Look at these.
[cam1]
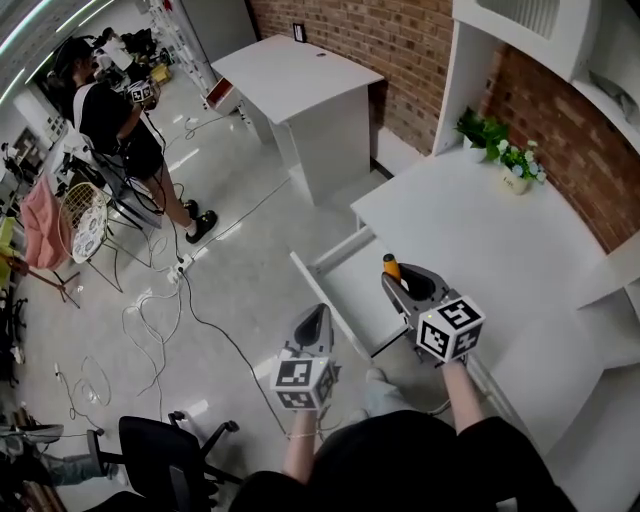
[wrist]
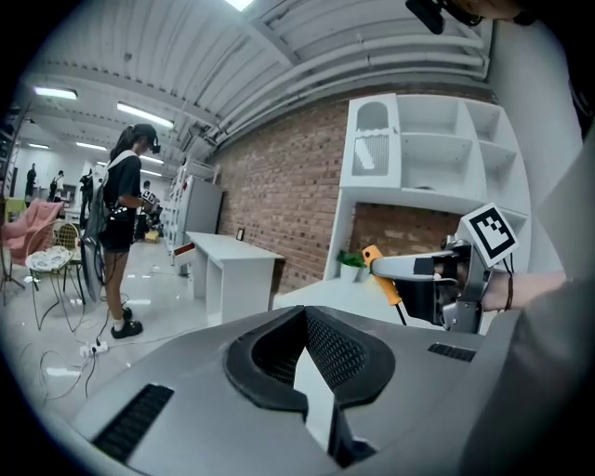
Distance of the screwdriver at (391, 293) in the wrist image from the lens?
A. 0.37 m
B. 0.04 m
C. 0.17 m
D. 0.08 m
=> C
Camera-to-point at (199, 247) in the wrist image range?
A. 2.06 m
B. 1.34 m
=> B
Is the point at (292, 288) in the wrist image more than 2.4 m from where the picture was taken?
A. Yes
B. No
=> B
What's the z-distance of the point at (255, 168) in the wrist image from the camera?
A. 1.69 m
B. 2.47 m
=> A
